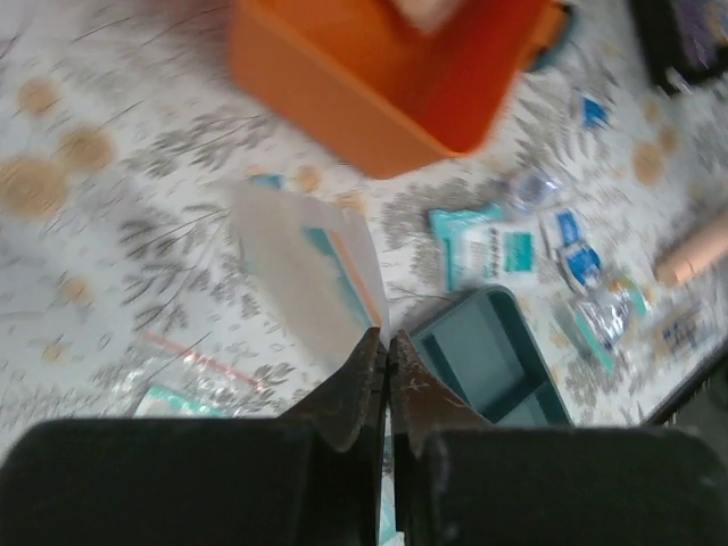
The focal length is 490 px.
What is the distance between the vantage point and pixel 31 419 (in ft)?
1.030

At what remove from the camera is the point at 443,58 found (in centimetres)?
40.0

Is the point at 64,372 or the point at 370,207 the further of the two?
the point at 370,207

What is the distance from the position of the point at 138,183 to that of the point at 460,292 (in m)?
0.258

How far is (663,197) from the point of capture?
502 millimetres

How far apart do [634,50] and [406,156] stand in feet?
1.128

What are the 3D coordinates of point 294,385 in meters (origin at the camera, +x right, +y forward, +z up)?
(-0.052, 0.370, -0.084)

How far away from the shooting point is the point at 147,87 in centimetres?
33.2

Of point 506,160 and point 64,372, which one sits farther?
point 506,160

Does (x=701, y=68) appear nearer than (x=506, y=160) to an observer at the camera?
No

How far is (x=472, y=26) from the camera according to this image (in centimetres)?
39.2

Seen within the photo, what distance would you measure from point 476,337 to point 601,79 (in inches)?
11.25

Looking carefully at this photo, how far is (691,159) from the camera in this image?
515mm

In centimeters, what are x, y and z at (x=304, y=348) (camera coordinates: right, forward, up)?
(-4.4, 37.2, -5.7)

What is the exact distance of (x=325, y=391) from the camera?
9.4 cm

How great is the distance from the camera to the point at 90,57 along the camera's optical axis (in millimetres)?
321

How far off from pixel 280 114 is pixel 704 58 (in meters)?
0.419
